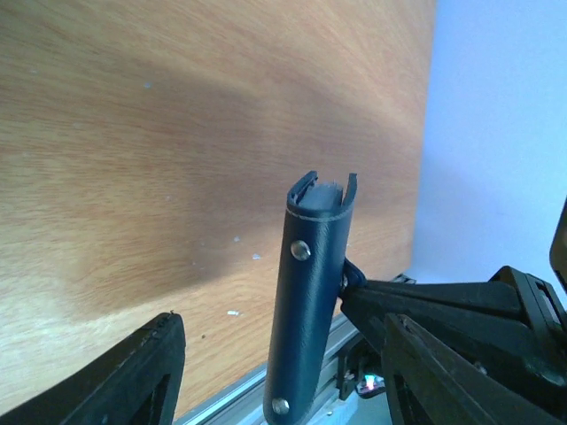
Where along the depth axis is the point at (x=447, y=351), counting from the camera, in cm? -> Somewhere near 7.1 cm.
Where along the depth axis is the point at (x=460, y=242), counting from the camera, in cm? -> Somewhere near 71.2 cm.
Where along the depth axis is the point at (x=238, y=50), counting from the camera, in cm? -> Somewhere near 23.2 cm.
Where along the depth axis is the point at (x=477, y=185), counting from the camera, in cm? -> Somewhere near 69.2 cm.
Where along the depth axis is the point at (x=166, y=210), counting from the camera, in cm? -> Somewhere near 19.6 cm.
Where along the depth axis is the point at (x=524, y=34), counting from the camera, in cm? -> Somewhere near 64.8 cm.
